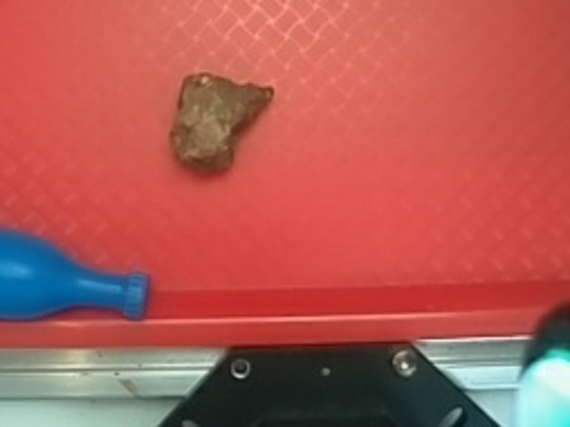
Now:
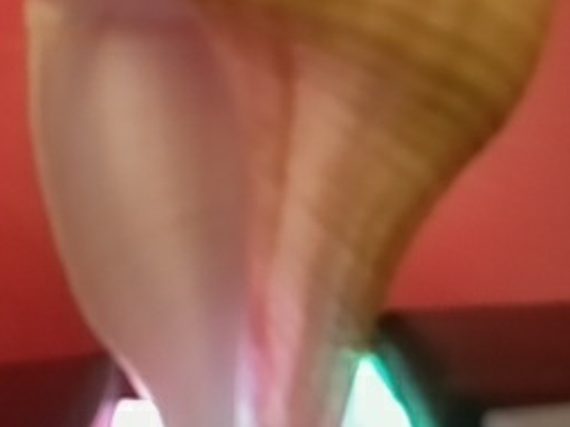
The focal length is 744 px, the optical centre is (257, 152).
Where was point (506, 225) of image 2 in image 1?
out of view
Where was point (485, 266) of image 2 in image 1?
out of view
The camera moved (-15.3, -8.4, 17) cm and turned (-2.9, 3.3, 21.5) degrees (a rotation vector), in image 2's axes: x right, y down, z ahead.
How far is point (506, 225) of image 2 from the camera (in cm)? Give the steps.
Same point in image 1: out of view, so can't triangulate
Depth ~ 10.5 cm
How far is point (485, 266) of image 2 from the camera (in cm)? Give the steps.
Same point in image 1: out of view, so can't triangulate
Depth ~ 10.5 cm
